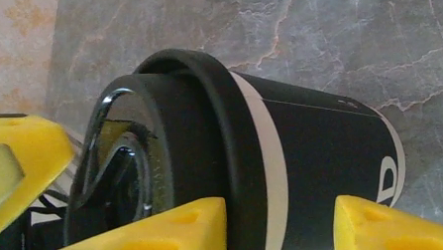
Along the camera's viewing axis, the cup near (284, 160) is 0.107 m out.
